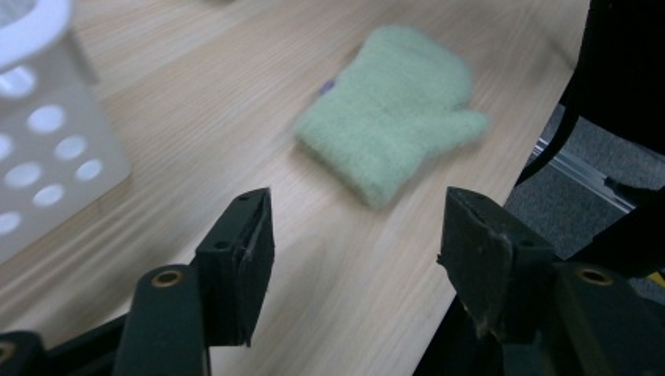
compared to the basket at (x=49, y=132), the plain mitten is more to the right in this shot.
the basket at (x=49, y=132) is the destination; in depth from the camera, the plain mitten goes closer
